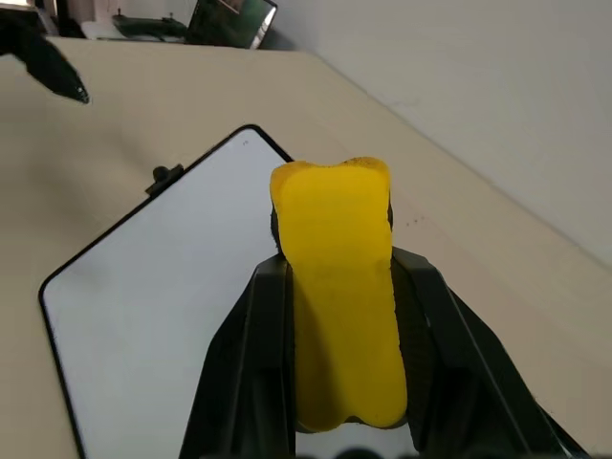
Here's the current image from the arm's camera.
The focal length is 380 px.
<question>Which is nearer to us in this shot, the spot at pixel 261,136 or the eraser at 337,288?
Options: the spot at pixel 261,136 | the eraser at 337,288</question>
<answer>the eraser at 337,288</answer>
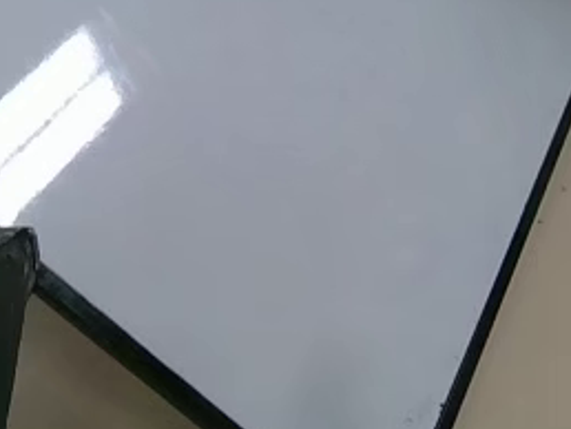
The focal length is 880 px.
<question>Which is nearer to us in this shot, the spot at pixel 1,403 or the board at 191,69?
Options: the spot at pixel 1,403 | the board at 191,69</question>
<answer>the spot at pixel 1,403</answer>
